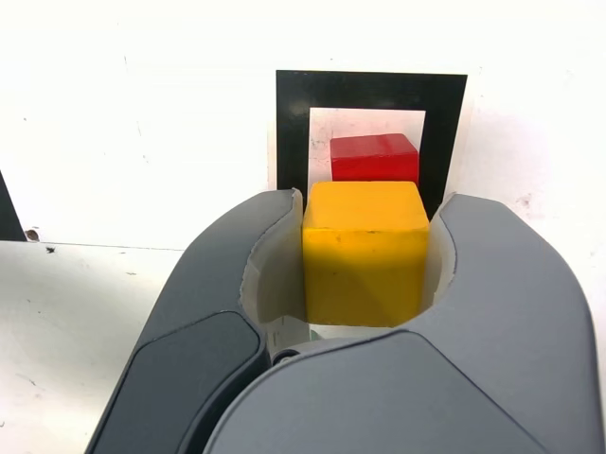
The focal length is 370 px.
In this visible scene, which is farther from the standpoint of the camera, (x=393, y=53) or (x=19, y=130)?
(x=19, y=130)

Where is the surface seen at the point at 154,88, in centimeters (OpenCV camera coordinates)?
(-7.8, -7.5, 19.7)

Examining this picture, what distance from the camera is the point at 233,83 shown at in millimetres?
194

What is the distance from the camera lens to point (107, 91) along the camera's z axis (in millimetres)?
200

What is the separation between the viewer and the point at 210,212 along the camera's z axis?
0.750 ft

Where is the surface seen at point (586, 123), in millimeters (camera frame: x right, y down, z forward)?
(151, -55, 193)

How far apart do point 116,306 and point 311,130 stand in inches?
7.45

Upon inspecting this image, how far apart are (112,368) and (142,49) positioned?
243 mm

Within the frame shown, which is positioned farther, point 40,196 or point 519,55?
point 40,196

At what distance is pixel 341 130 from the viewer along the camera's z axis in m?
0.20

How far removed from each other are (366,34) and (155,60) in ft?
0.36

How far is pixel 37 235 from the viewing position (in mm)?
244

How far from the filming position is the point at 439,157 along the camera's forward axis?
0.20m

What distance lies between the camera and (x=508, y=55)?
181mm

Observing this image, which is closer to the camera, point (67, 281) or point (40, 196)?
point (40, 196)

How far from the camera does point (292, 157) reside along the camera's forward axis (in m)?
0.21
